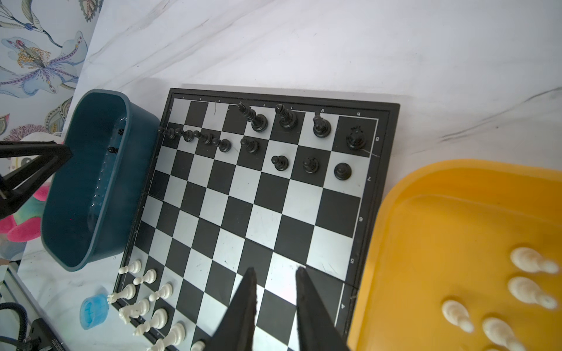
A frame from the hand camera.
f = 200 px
To move the small white plastic chessman at (455, 312) toward the middle of the image, do I slide it right or left?

left

Does the small white plastic chessman at (455, 312) come after or before the image centre in a left-to-right scan?

after

